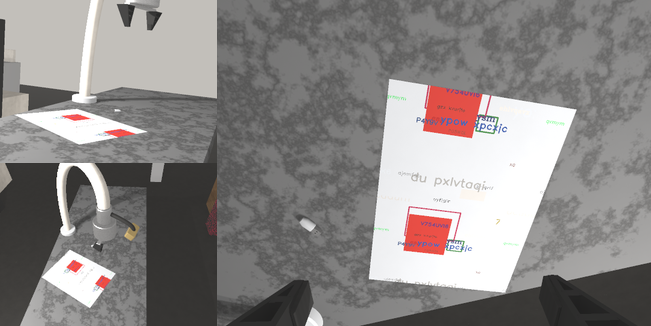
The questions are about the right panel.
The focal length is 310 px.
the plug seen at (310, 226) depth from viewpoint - 0.403 meters
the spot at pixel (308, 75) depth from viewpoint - 0.325 meters
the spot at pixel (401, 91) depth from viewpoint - 0.335 meters
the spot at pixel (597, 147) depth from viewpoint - 0.371 meters
